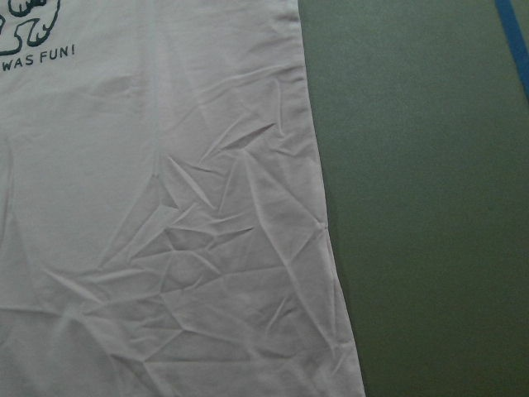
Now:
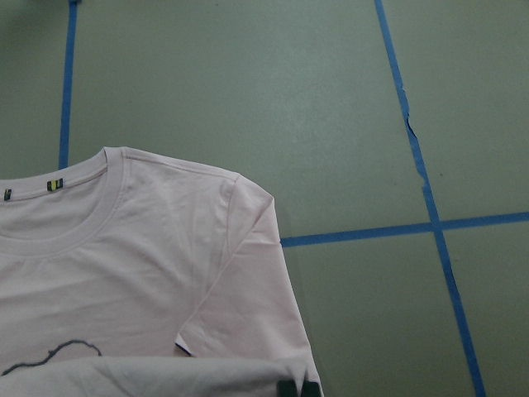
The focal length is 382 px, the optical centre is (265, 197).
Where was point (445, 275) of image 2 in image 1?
out of view
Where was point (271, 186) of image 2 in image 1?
out of view
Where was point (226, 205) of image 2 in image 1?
out of view
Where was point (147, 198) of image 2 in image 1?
out of view
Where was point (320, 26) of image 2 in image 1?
out of view
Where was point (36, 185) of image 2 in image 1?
out of view
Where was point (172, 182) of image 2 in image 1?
out of view
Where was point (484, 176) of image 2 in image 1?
out of view
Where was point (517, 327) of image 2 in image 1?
out of view
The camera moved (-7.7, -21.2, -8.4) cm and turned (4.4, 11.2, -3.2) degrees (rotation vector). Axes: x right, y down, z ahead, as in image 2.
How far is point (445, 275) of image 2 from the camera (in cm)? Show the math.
Same point in image 1: out of view, so can't triangulate
Depth by eye ≈ 38.9 cm
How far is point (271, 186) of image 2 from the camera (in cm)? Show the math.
Same point in image 1: out of view, so can't triangulate
Depth by eye ≈ 41.9 cm
